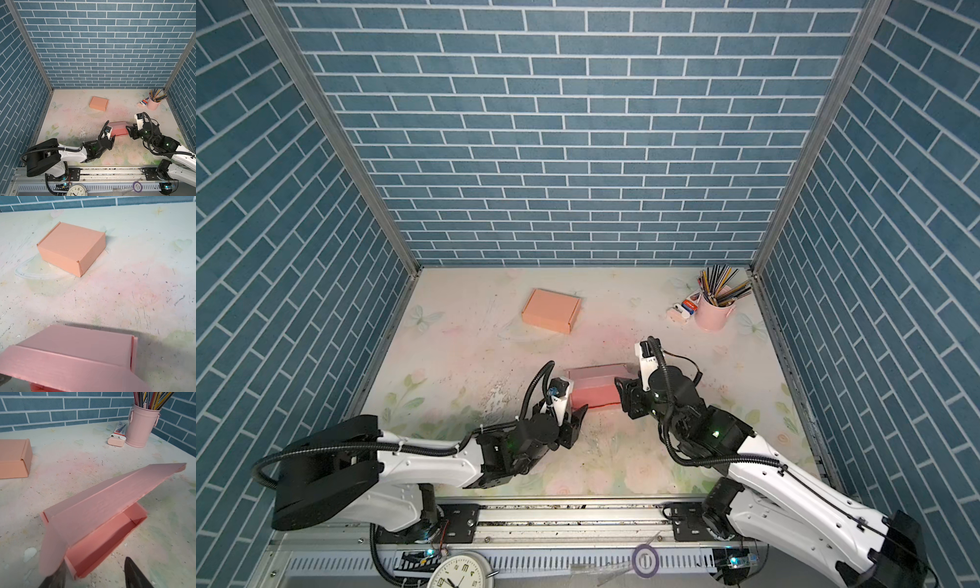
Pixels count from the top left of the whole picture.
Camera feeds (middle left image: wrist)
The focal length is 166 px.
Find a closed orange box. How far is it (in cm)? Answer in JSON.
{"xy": [72, 248], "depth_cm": 40.5}
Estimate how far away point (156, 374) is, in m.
0.26
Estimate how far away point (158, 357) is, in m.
0.27
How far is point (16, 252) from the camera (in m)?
0.54
